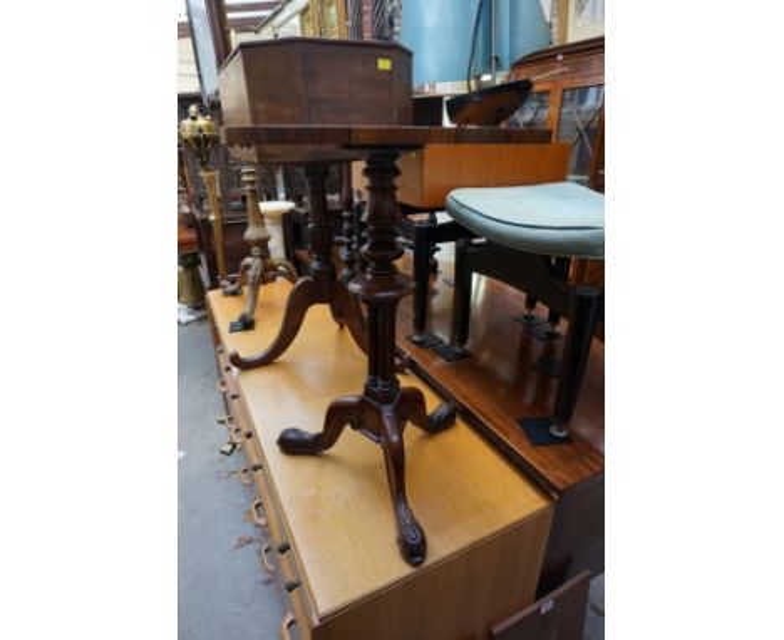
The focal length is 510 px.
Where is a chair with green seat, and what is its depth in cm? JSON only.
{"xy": [533, 270], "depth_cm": 98.6}
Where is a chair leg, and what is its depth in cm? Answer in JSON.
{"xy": [568, 369], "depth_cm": 87.9}
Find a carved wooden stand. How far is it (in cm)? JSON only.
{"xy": [382, 381], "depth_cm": 88.6}
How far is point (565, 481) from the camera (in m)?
0.826
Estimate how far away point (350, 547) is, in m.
0.768
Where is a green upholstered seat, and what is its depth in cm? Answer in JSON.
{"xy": [535, 218], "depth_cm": 83.8}
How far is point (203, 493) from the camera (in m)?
1.446
